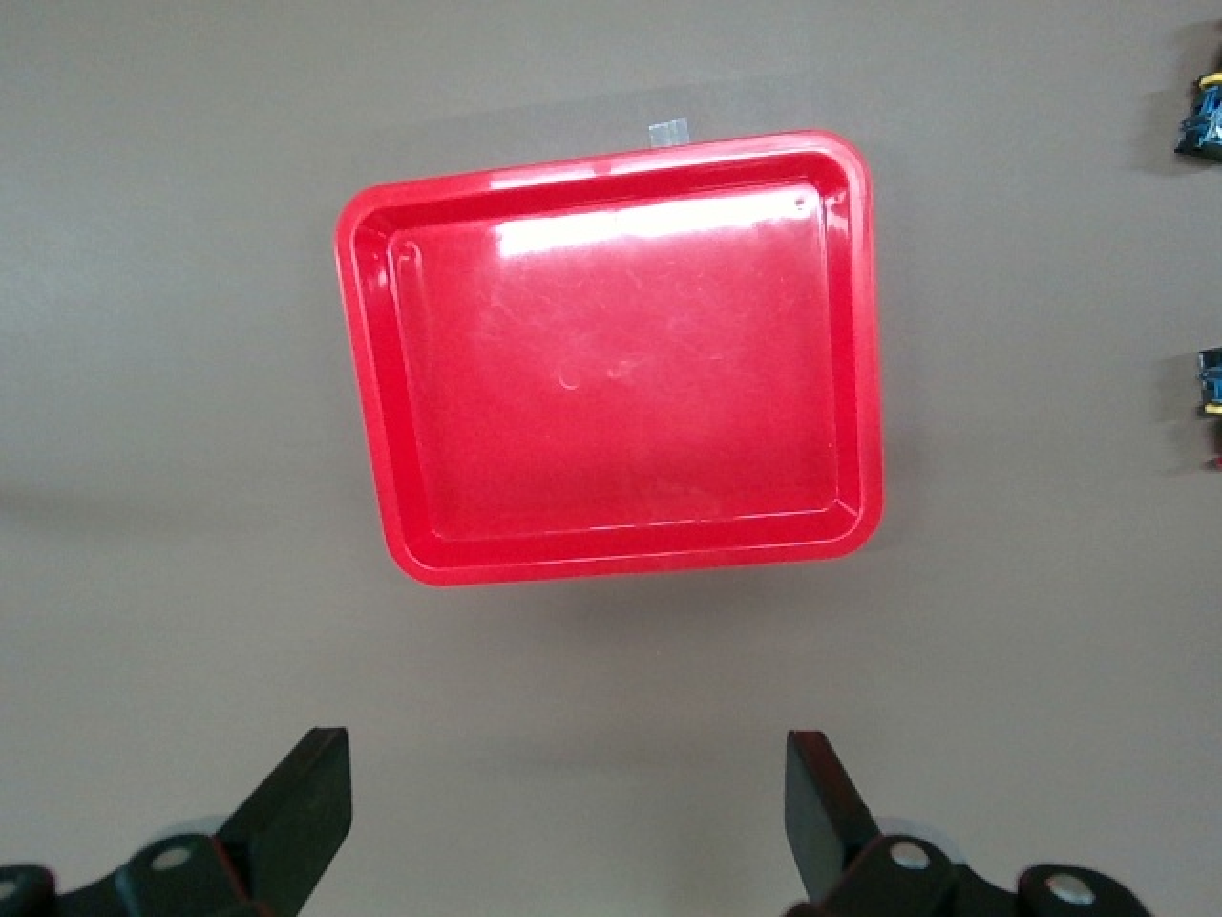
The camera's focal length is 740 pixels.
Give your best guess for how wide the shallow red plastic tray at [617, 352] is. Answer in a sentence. The shallow red plastic tray at [617, 352] is approximately 326 millimeters in width.
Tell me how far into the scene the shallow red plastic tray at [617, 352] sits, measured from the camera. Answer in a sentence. The shallow red plastic tray at [617, 352] appears at a camera distance of 492 millimeters.
